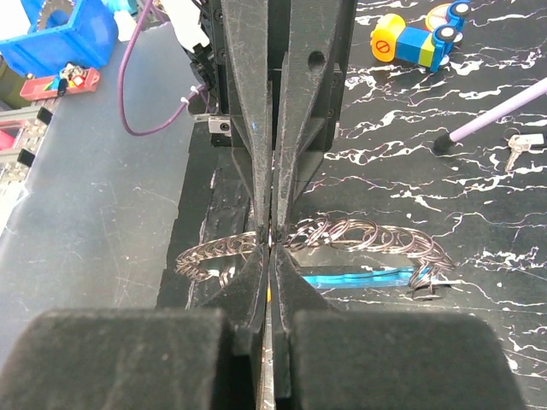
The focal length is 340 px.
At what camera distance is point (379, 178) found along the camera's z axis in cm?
46.9

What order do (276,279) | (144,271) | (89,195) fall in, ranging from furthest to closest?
(89,195), (144,271), (276,279)

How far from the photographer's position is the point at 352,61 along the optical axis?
56.5cm

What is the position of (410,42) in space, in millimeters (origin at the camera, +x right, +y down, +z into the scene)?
(201, -244, 488)

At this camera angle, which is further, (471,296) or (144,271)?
(144,271)

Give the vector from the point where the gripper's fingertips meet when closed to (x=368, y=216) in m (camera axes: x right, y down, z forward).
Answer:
(0.129, -0.009, 0.303)

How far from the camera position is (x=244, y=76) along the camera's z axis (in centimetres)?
14.7

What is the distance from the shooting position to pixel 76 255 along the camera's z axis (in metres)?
0.570

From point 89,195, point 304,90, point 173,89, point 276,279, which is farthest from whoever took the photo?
point 173,89

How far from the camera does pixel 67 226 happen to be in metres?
0.603

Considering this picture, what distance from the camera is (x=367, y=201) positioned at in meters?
0.461

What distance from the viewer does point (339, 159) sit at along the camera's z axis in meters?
0.498

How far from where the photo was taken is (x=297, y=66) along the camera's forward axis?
0.145m

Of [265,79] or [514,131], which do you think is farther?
[514,131]

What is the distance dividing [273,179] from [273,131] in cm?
2.4

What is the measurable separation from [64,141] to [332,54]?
72.4cm

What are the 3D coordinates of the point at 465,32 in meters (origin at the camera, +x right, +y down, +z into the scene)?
(0.303, -0.279, 0.524)

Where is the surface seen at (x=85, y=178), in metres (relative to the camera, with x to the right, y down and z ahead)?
(-0.363, -0.057, 0.639)

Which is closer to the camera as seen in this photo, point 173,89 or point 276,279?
point 276,279

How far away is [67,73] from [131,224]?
43.6 cm

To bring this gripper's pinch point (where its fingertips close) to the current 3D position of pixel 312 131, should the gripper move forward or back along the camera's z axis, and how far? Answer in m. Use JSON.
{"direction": "forward", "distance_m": 0.026}

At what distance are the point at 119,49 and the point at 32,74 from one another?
22.8cm

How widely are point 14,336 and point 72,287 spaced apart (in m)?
0.121

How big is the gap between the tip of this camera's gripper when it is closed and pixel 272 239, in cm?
0.7

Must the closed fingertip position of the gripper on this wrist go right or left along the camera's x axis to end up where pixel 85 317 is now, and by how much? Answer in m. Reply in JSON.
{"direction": "left", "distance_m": 0.017}

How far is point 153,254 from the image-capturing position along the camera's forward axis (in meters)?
0.525

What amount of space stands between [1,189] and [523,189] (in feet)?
3.050
